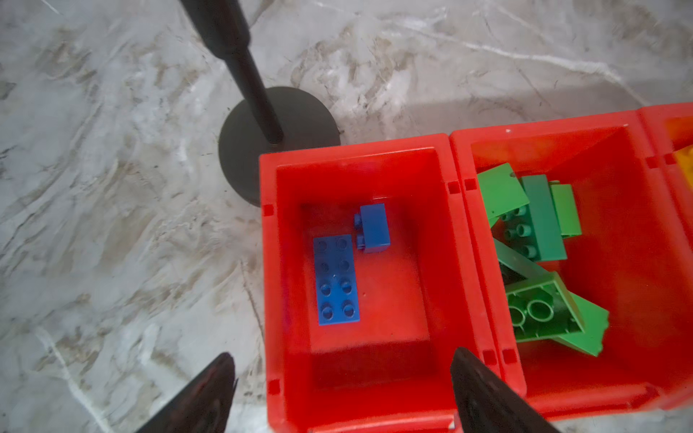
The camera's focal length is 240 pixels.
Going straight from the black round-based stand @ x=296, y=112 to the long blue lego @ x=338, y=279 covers 14.8 centimetres.
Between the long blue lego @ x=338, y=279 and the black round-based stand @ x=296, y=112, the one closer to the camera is the long blue lego.
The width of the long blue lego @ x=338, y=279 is 3.2 centimetres.
